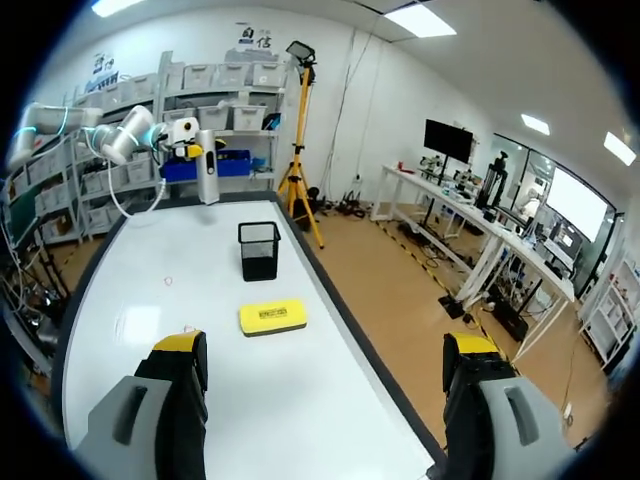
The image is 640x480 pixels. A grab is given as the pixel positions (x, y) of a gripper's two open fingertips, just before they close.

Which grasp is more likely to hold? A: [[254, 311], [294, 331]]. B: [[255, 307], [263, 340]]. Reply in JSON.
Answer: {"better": "B", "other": "too_narrow"}

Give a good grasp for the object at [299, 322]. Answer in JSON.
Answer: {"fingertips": [[258, 302], [271, 344]]}

